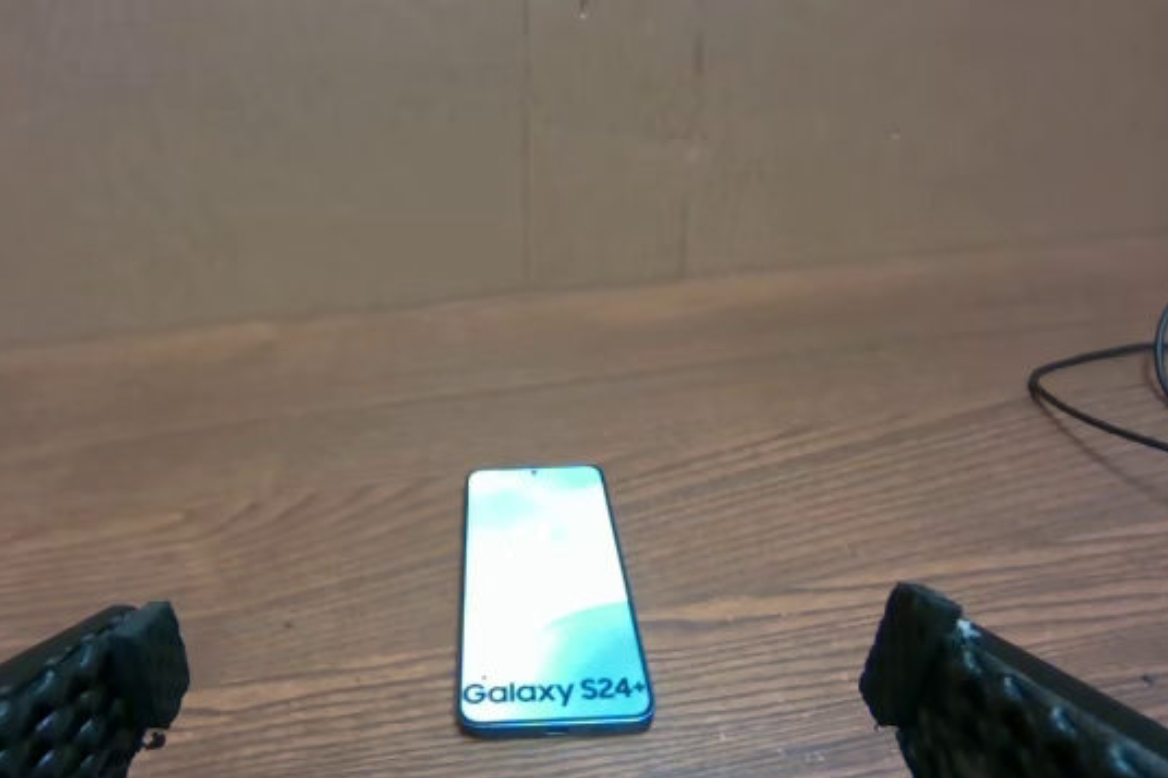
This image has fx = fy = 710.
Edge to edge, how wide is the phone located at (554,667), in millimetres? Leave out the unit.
74
